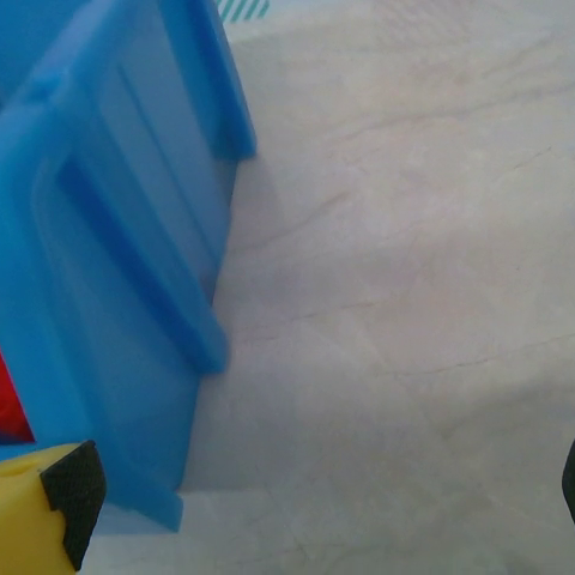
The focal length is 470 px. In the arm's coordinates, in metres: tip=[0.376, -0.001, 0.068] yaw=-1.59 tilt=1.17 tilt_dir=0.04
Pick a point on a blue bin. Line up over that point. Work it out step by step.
Blue bin: at (90, 192)
Spot straight below the gripper: (363, 538)
Offset right in the picture ≈ -0.049 m
Offset up in the picture ≈ 0.052 m
Picture right, in the arm's axes = (cos(yaw), sin(yaw)) = (cos(-1.59), sin(-1.59)) = (-0.019, -1.000)
Picture up, in the arm's axes = (-sin(yaw), cos(yaw)) = (1.000, -0.019)
Move = offset right · picture right + offset up · picture up = -0.049 · (-0.019, -1.000) + 0.052 · (1.000, -0.019) = (0.053, 0.048) m
Target = tip + move = (0.376, -0.001) + (0.053, 0.048) = (0.429, 0.047) m
Length of the move = √(0.053² + 0.048²) = 0.072 m
Already lined up (within 0.02 m)? 0.072 ≥ 0.02, so no
